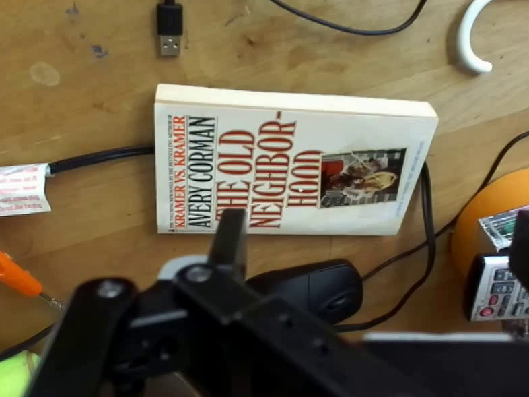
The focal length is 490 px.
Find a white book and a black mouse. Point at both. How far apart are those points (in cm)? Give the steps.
White book: pixel (254, 157), depth ~ 31.7 cm
Black mouse: pixel (314, 289), depth ~ 38.0 cm
Offset in the image plane ~ 10.8 cm
Depth offset = 38.0 - 31.7 = 6.3 cm
Total distance = sqrt(offset in the image plane**2 + depth offset**2) = sqrt(10.8**2 + 6.3**2) = 12.5 cm
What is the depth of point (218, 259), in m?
0.126
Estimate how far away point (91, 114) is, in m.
0.317
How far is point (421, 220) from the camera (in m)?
0.394
